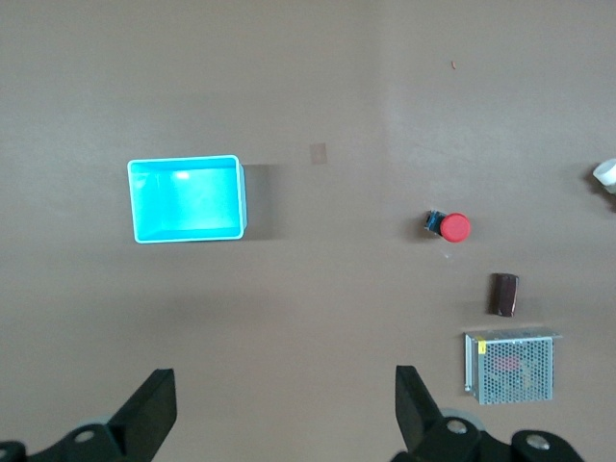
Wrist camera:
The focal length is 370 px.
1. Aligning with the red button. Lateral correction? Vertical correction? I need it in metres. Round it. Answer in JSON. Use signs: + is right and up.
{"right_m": 0.20, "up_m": 0.05}
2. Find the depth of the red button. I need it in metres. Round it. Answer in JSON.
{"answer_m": 0.49}
